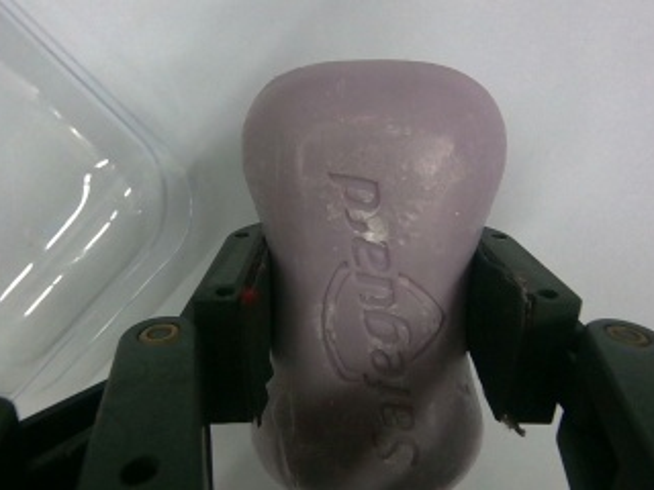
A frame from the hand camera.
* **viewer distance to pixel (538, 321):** 7.1 cm
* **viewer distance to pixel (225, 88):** 13.4 cm
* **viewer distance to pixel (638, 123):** 13.1 cm
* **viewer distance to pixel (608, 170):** 13.1 cm
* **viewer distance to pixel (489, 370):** 8.3 cm
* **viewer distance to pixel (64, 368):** 13.8 cm
